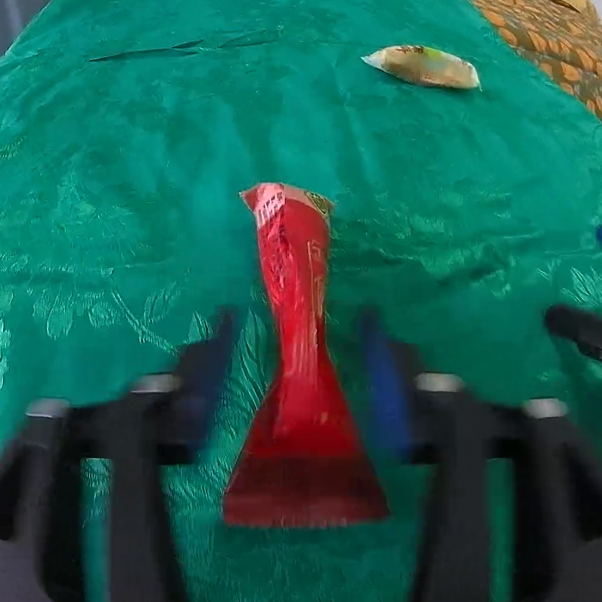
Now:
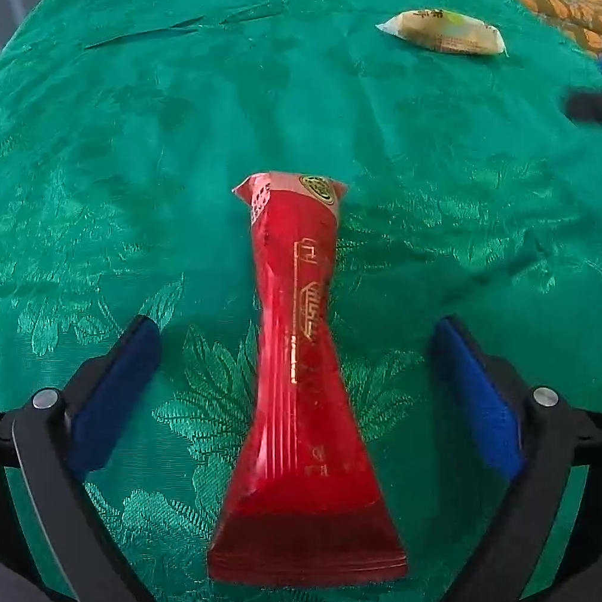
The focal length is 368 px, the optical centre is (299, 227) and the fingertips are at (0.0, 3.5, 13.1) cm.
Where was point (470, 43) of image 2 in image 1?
[447, 78]
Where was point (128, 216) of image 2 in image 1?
[138, 218]
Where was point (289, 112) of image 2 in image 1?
[281, 136]
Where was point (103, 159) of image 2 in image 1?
[113, 167]
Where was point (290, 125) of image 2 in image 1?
[282, 148]
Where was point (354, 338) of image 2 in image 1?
[337, 327]
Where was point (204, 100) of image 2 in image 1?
[204, 120]
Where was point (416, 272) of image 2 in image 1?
[387, 275]
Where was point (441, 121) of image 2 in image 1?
[415, 149]
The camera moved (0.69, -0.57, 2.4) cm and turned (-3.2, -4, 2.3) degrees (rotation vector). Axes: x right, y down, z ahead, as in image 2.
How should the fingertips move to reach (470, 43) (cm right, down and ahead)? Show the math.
Match in image 1: (447, 78)
Lens distortion: too large to triangulate
Depth: about 22.7 cm
Right of the camera: about 12.7 cm
Down from the camera: about -13.6 cm
Offset = (right, down, depth) - fingertips = (12.7, -13.6, 22.7) - (0.0, 3.5, 13.1) = (12.7, -17.1, 9.6) cm
Is that point where the fingertips would close? no
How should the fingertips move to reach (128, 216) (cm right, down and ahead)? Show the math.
Match in image 1: (138, 218)
Lens distortion: large, but it has little effect on this depth
Corrected for the turn = (138, 218) rotated by (3.2, 4, -2.3) degrees = (167, 204)
Shift in x = 167 - 128 = 39 px
Pixels from centre = 167 - 299 = -132 px
Depth = (focal length * move right - pixels from centre * move ahead) / shift = (368 * 0.69 - (-132) * 2.4) / 39 = (253.92 - (-316.8)) / 39 = 570.72 / 39 = 14.6 cm
Right of the camera: about -7.3 cm
Down from the camera: about -0.4 cm
Offset = (right, down, depth) - fingertips = (-7.3, -0.4, 14.6) - (0.0, 3.5, 13.1) = (-7.3, -3.9, 1.5) cm
Is that point where the fingertips would close? no
